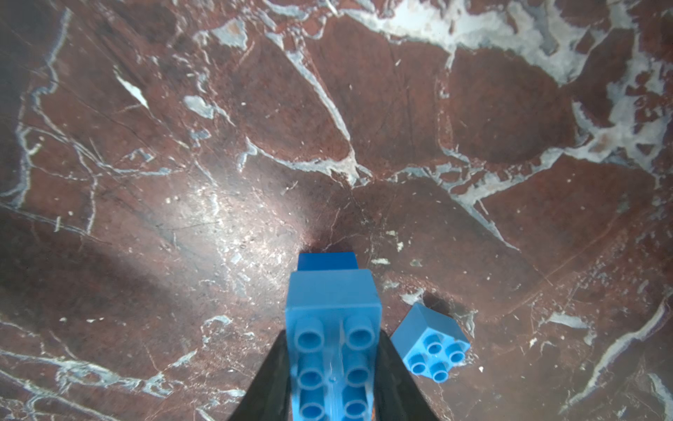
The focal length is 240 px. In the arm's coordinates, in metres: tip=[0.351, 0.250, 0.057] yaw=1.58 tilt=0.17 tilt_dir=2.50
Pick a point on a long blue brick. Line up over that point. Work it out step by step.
Long blue brick: pixel (333, 328)
Going straight down, the gripper lands at: (332, 341)
Error right in the picture ≈ -0.001 m
Error up in the picture ≈ 0.018 m
Picture right, in the arm's axes = (cos(yaw), sin(yaw)) = (cos(1.58), sin(1.58)) = (-0.009, 1.000)
Picture up, in the arm's axes = (-sin(yaw), cos(yaw)) = (-1.000, -0.009)
Move = error right × picture right + error up × picture up = -0.001 × (-0.009, 1.000) + 0.018 × (-1.000, -0.009) = (-0.018, -0.001) m
New position = tip + move = (0.351, 0.250) + (-0.018, -0.001) = (0.333, 0.249) m
Length of the move = √((-0.018)² + (-0.001)²) = 0.018 m
Already lined up (within 0.02 m)? 0.018 < 0.02, so yes
